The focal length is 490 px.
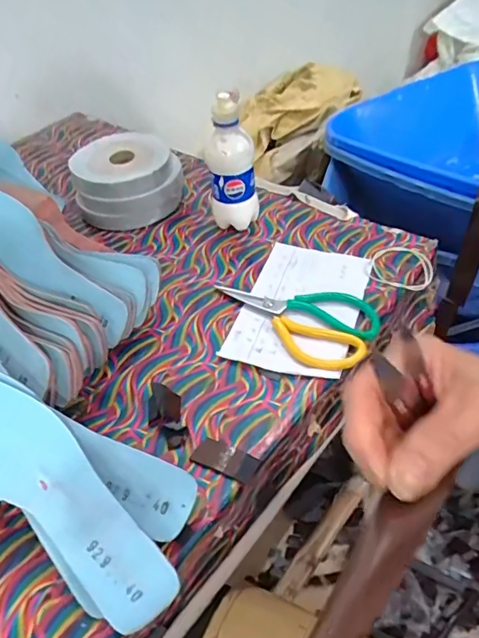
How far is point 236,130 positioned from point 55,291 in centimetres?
27.1

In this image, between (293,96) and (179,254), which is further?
(293,96)

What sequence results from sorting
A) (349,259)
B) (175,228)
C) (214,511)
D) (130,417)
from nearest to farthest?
(214,511) → (130,417) → (349,259) → (175,228)

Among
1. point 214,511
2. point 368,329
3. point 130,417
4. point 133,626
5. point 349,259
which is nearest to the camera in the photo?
point 133,626

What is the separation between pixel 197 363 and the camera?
0.513 metres

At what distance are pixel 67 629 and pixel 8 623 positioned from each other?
0.153 ft

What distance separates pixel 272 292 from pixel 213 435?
0.200 metres

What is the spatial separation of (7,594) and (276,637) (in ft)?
0.720

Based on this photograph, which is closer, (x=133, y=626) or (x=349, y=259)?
(x=133, y=626)

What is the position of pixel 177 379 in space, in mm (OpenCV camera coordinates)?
(-63, 62, 497)

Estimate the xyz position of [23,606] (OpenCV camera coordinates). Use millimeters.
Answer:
(-161, 215, 364)

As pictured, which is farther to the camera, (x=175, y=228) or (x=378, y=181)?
(x=378, y=181)

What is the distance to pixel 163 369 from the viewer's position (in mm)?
508

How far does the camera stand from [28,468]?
36.6 centimetres

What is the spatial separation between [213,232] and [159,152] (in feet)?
0.438

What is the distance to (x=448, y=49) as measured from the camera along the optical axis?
168.2cm

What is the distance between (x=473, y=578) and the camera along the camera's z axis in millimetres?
943

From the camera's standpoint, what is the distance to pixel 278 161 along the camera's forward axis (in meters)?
1.041

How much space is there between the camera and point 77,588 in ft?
1.151

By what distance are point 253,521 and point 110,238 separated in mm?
419

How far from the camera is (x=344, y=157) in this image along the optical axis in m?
0.821

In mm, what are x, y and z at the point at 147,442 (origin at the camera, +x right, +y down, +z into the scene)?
(-86, 116, 457)

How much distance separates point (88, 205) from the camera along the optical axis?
0.662 metres
